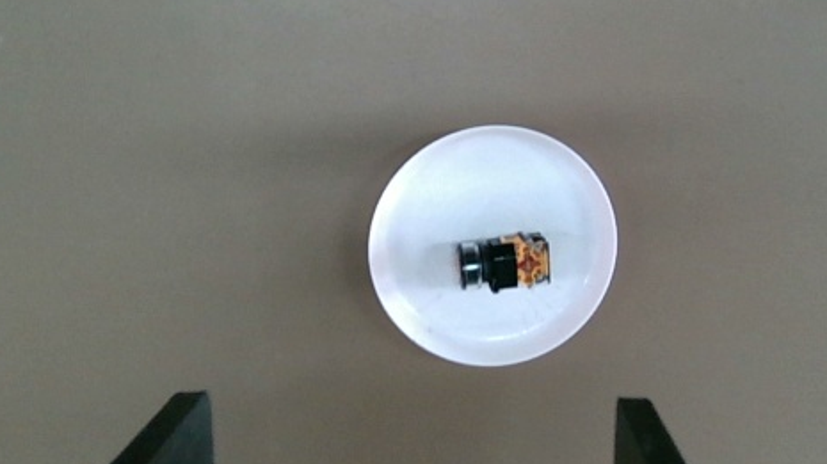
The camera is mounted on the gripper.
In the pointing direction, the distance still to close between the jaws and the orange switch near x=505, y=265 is 32.9cm.
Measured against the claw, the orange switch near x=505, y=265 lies right.
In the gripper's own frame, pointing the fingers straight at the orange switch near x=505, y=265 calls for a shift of 4.3cm right and 5.2cm down.
